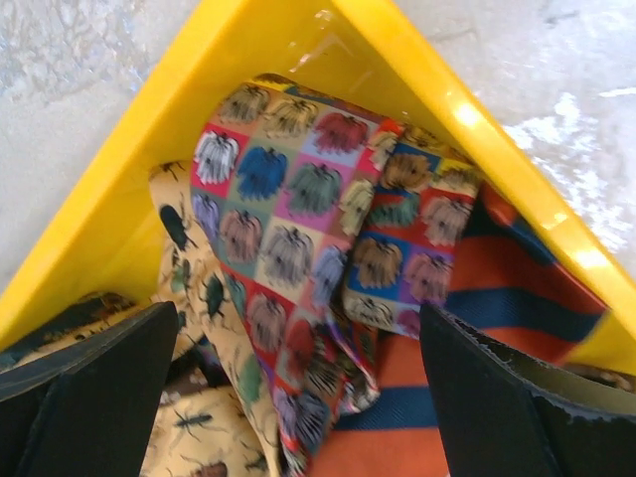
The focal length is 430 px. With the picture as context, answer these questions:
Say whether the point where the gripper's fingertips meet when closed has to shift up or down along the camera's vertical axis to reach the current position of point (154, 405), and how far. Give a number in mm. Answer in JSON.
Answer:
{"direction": "down", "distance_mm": 25}

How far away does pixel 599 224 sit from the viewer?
189mm

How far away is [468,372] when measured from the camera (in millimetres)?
100

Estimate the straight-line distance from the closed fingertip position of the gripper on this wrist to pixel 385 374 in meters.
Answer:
0.078

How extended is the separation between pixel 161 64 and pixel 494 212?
11.8cm

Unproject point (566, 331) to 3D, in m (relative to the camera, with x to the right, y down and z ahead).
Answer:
(0.093, 0.035, 0.160)

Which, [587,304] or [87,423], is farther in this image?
[587,304]

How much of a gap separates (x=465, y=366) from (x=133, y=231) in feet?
0.620

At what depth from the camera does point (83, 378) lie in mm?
88

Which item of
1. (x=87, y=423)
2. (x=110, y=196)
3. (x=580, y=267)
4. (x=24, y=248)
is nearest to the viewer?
(x=87, y=423)

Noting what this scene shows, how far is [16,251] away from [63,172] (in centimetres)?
7.2

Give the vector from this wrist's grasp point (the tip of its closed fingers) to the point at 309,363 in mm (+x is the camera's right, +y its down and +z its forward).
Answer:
(4, 21, 10)

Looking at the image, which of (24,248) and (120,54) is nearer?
(120,54)

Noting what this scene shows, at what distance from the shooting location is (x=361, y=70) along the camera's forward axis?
18.3 centimetres

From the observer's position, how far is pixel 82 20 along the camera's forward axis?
205 mm

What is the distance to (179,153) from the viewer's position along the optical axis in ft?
0.606

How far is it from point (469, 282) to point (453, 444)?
9.5 centimetres

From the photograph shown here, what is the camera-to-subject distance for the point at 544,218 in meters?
0.126

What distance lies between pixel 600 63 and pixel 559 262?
0.296 ft

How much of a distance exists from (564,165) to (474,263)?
0.057 metres

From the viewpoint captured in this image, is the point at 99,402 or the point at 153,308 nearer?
the point at 99,402

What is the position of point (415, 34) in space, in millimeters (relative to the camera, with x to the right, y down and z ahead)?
(28, -58, 121)

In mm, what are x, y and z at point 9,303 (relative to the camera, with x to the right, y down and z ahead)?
(-141, 30, 193)

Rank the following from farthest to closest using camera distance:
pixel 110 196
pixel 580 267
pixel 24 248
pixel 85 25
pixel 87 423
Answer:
pixel 24 248
pixel 85 25
pixel 110 196
pixel 580 267
pixel 87 423

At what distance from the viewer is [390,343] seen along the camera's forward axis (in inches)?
8.13

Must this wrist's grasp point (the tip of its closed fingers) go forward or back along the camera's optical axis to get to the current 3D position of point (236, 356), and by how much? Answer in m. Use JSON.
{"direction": "forward", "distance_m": 0.033}

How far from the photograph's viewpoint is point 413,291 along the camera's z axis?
0.153 m
